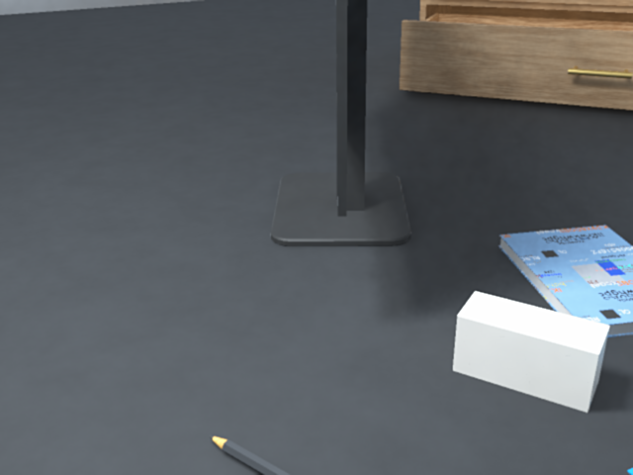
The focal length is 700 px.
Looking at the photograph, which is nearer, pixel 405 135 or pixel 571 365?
pixel 571 365

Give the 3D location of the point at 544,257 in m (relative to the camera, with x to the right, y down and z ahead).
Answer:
(0.249, 0.022, 0.767)

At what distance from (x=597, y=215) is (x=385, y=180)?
28.3cm

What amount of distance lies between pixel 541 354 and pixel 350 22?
0.433 m

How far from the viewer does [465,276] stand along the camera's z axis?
0.763 metres

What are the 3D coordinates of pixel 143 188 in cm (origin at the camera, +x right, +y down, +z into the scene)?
(-24.7, -7.0, 100.4)

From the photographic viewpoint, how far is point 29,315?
2.322 ft

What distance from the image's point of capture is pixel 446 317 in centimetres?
69.2

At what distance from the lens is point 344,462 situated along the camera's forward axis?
20.43 inches

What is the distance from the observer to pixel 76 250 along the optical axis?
0.833 meters

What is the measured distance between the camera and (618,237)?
80.9 cm

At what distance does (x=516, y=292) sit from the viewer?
732mm

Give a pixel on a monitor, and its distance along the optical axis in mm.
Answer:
(316,191), 958 mm

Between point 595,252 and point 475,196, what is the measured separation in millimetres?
218

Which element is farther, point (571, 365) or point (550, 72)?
point (550, 72)

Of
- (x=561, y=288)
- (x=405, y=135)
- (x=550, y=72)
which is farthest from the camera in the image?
(x=550, y=72)

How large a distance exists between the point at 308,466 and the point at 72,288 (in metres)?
0.367

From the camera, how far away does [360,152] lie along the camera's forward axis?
864 mm
